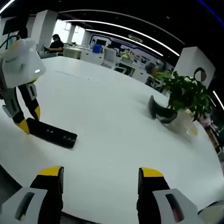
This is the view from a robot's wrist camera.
> Depth estimate for point <64, 66>, please. In centimetres, please. Just the number.
67.6
> Quick check: how far is point <125, 147> from point <121, 148>, in centimetres? Just the number.
1.2
> Is point <150, 80> more in the foreground than point <61, 68>? (yes/no)
no
> How far off is point <107, 51> from whoever took this picture, in centimetres? Just the number.
189.2
